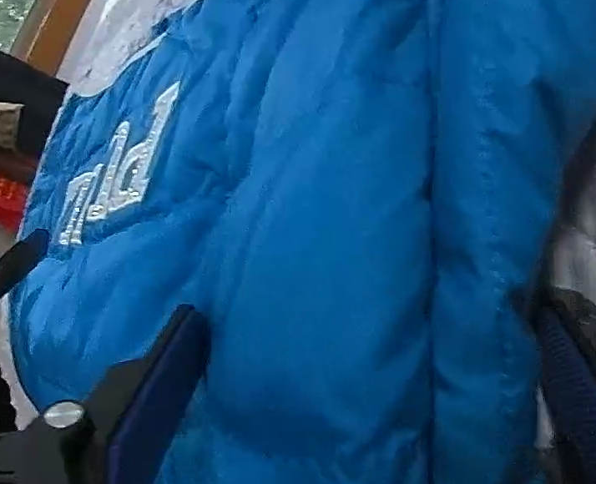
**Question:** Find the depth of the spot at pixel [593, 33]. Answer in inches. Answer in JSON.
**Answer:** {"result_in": 3.6}

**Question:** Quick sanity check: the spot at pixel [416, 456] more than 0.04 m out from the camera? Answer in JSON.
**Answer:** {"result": true}

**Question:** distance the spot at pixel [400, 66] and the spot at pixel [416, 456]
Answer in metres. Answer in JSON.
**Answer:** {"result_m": 0.085}

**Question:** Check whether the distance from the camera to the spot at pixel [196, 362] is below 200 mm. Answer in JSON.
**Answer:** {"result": true}

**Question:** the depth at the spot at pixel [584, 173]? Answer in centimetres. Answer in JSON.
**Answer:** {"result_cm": 11.6}

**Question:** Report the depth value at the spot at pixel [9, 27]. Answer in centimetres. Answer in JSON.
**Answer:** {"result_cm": 171.5}

